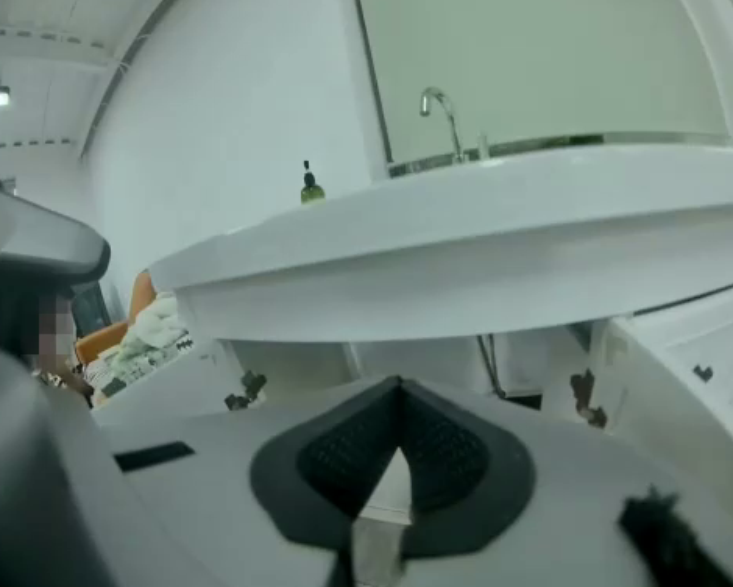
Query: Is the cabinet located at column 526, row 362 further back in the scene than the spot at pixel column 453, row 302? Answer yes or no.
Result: Yes.
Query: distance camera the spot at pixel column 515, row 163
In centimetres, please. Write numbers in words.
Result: Eleven centimetres.
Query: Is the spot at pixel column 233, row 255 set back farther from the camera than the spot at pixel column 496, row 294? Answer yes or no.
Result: Yes.
